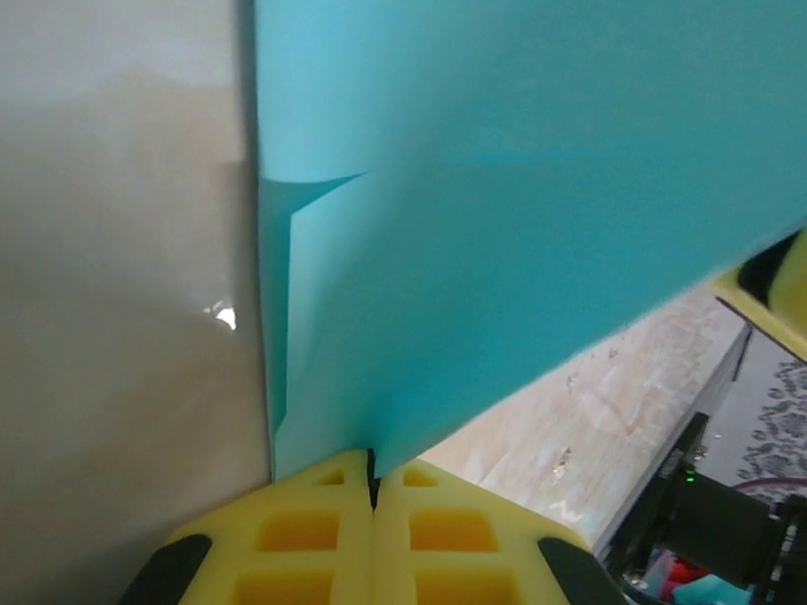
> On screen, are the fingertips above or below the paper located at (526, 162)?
Below.
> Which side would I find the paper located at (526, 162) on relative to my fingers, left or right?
Right.
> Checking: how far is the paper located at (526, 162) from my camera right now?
2.6 inches.
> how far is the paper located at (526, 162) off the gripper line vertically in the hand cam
Up: 2.2 inches.
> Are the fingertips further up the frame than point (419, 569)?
Yes.
